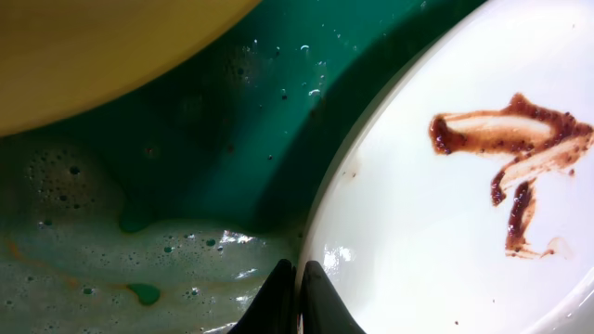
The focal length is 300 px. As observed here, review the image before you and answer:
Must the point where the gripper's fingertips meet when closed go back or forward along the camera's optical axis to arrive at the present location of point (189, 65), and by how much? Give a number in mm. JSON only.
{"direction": "back", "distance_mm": 21}

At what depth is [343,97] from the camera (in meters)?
0.087

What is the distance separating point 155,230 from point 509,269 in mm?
142

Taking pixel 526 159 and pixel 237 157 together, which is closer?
pixel 237 157

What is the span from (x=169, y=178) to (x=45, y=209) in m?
0.033

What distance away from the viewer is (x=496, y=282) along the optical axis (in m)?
0.130

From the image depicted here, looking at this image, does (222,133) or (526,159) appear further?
(526,159)

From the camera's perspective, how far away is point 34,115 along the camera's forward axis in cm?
7.0

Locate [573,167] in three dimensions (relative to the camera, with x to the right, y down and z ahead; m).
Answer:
(0.109, 0.000, 0.118)

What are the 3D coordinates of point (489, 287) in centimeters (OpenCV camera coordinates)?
(8.3, 5.2, 13.0)

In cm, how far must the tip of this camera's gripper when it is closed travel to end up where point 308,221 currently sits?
1.8

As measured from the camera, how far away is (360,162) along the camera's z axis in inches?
3.63

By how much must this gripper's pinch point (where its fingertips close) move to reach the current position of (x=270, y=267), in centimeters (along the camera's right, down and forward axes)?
(-0.9, 0.3, 1.5)

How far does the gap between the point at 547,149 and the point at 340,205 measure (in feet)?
0.271

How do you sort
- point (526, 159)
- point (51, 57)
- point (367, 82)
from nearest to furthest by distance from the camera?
point (51, 57)
point (367, 82)
point (526, 159)

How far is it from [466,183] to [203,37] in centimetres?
9.6

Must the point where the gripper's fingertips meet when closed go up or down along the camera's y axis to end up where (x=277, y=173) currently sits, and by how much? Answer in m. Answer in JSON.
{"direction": "up", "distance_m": 0.032}

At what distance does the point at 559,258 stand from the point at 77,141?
19.0cm

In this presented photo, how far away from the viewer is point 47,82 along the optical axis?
68mm

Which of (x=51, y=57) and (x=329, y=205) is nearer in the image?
(x=51, y=57)

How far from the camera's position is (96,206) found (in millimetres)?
84

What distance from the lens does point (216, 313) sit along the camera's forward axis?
0.376ft

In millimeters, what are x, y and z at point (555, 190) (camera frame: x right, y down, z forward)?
(104, 9, 120)

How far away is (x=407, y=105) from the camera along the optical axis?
8.9cm

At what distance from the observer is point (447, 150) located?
0.098 meters

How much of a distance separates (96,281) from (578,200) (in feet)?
0.610

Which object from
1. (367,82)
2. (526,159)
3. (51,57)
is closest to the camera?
(51,57)
